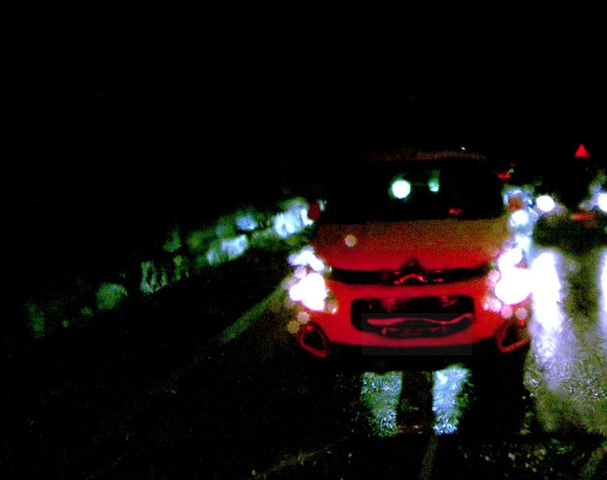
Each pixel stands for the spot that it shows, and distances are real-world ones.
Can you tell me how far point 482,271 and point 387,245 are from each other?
81 centimetres

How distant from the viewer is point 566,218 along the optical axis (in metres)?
10.1

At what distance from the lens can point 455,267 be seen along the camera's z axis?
354cm

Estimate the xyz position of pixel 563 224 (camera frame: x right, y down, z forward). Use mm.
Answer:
(5437, -250, 10174)

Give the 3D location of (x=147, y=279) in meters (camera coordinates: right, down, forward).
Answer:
(-1.60, 0.39, 6.24)

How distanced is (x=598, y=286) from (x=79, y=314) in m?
5.94

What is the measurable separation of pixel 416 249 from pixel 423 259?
0.44ft

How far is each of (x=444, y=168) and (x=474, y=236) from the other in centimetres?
123

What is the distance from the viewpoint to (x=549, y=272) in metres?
7.58

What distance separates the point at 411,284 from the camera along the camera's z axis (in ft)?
11.5

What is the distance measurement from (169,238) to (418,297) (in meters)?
4.05

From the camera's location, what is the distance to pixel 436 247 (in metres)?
3.85

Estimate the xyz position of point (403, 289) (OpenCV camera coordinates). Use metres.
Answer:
(0.65, 0.34, 3.47)

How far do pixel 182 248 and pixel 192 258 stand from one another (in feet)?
1.33

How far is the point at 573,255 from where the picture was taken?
1015 cm

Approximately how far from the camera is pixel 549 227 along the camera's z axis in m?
10.3

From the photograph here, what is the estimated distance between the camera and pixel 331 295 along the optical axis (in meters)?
3.63

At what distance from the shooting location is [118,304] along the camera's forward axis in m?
5.76
